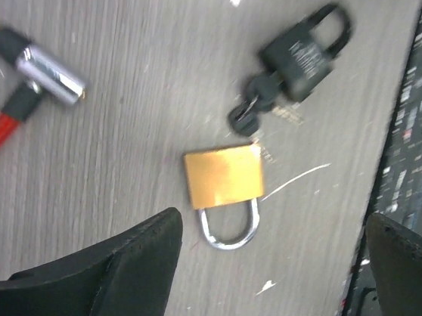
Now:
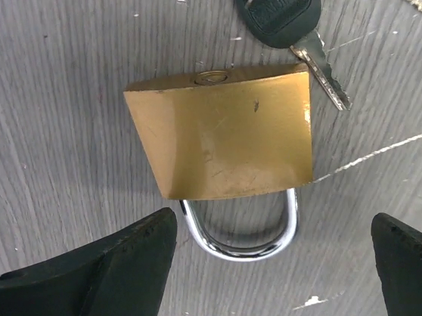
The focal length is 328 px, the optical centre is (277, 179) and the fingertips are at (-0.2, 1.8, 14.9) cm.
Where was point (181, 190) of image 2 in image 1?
[203, 201]
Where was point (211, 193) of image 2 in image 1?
[217, 202]
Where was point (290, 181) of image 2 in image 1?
[254, 194]
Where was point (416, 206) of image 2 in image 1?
[312, 210]
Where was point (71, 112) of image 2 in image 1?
[149, 169]
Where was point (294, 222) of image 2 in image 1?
[255, 222]
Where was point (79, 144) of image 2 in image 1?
[148, 186]
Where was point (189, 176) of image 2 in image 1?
[208, 193]
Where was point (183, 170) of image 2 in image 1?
[205, 190]
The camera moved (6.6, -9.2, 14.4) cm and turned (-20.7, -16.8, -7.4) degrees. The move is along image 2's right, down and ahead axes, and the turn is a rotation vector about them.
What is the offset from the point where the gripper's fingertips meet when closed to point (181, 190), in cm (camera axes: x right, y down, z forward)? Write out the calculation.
Same point in image 1: (203, 201)
Lens distortion: small
With the camera's turn undone = (203, 201) rotated by (20.7, 16.8, 7.4) degrees = (306, 76)
Shift in x = 306 - 181 = 125 px
Pixels from centre = 306 - 277 = 29 px
Depth = (focal length × move right - pixels from centre × move ahead) / shift = (328 × 6.6 - 29 × 14.4) / 125 = (2164.8 - 417.6) / 125 = 1747.2 / 125 = 14.0 cm
Right of the camera = (x - centre x) × depth / focal length = (181 - 277) × 14.0 / 328 = -4.1 cm
Down from the camera = (y - centre y) × depth / focal length = (190 - 179) × 14.0 / 328 = 0.5 cm
From the fingertips = (right, down, depth) - fingertips = (-4.1, 0.5, 14.0) - (-0.2, 1.8, 14.9) = (-3.9, -1.3, -0.9) cm
Would closing now pinch that exact spot? maybe
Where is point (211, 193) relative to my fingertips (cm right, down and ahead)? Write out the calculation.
Same point in image 1: (217, 202)
Lens distortion: small
With the camera's turn undone = (217, 202) rotated by (20.7, 16.8, 7.4) degrees = (320, 79)
Shift in y = 79 - 193 = -114 px
Pixels from centre = 79 - 179 = -100 px
Depth = (focal length × move down - pixels from centre × move ahead) / shift = (328 × (-9.2) - (-100) × 14.4) / (-114) = (-3017.6 - (-1440)) / (-114) = -1577.6 / (-114) = 13.8 cm
Right of the camera = (x - centre x) × depth / focal length = (211 - 277) × 13.8 / 328 = -2.8 cm
Down from the camera = (y - centre y) × depth / focal length = (193 - 179) × 13.8 / 328 = 0.6 cm
From the fingertips = (right, down, depth) - fingertips = (-2.8, 0.6, 13.8) - (-0.2, 1.8, 14.9) = (-2.6, -1.2, -1.1) cm
Would closing now pinch that exact spot? maybe
